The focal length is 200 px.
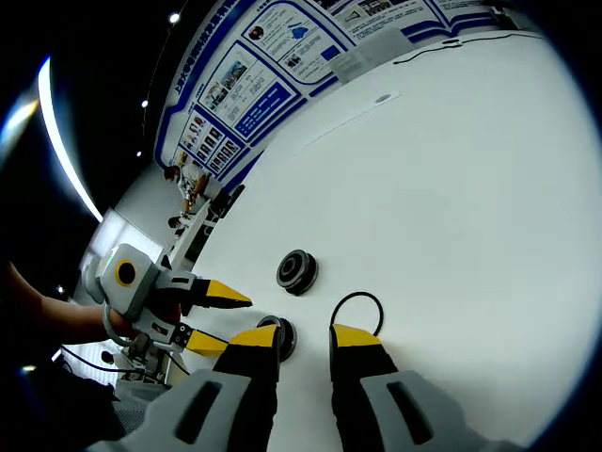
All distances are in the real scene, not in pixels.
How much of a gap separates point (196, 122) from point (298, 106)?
5.625 ft

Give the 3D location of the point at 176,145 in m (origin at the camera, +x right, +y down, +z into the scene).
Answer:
(-2.437, -1.654, 2.944)

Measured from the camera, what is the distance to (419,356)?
0.084 metres

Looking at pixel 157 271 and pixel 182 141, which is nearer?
pixel 157 271

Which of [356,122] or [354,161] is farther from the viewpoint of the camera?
[356,122]

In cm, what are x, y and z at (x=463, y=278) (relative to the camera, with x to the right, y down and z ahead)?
(9.7, 2.8, 9.1)

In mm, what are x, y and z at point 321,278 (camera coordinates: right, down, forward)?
(15, 42, 181)

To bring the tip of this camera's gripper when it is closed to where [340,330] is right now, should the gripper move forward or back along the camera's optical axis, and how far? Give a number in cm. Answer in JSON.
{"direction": "back", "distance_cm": 2.4}

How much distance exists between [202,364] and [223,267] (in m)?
0.204

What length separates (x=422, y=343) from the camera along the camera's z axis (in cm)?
8.8

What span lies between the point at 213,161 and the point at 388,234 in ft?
12.072

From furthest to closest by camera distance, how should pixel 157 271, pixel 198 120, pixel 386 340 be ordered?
1. pixel 198 120
2. pixel 157 271
3. pixel 386 340

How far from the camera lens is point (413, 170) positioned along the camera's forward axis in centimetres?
17.2

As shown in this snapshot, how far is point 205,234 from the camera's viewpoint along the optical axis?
2.020m

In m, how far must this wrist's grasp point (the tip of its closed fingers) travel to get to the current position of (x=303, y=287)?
0.056

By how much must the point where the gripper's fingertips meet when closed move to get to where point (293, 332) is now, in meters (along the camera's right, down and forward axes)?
(-0.014, 0.025, 0.032)

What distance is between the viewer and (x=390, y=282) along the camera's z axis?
5.06 inches

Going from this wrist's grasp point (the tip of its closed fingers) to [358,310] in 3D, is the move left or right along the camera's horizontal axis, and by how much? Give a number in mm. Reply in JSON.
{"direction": "right", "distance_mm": 35}

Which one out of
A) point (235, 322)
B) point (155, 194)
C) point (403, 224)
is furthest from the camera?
point (155, 194)

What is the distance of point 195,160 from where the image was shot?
3.223 meters

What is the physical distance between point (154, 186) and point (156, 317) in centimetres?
480.9

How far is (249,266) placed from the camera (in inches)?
11.82

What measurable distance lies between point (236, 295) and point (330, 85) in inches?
88.05

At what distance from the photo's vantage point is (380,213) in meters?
0.175

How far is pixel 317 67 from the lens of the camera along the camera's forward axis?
151.9 centimetres

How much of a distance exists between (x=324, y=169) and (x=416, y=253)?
232 millimetres

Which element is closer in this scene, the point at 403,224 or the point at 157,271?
the point at 403,224
